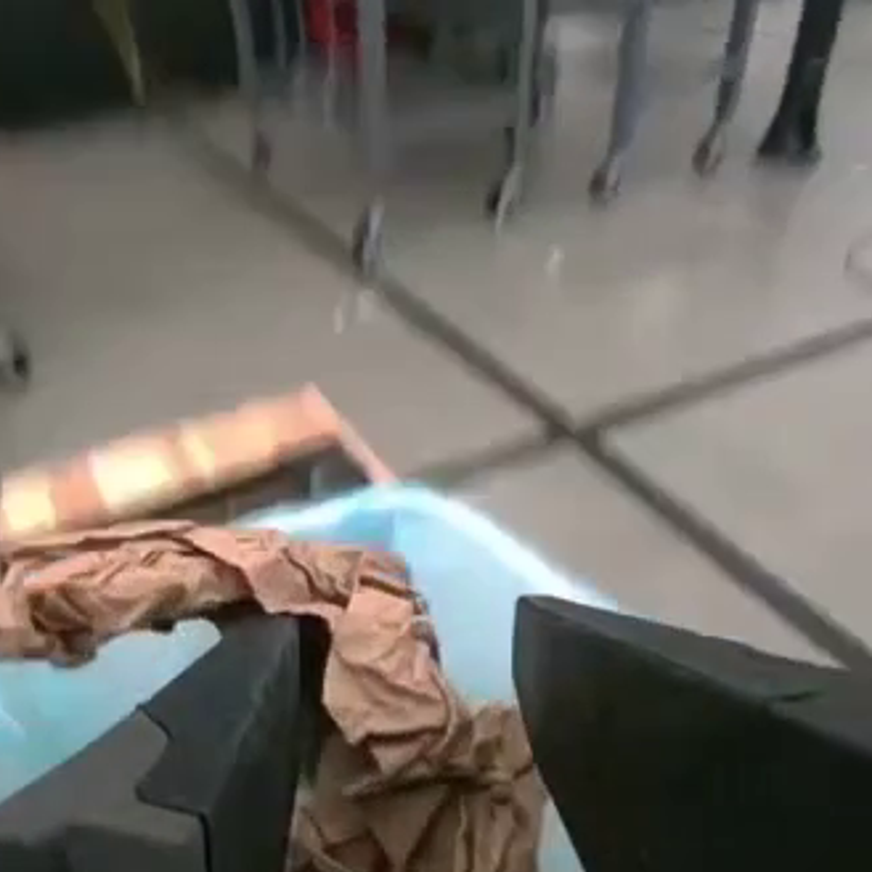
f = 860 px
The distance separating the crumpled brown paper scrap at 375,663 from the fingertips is 0.6 centimeters.
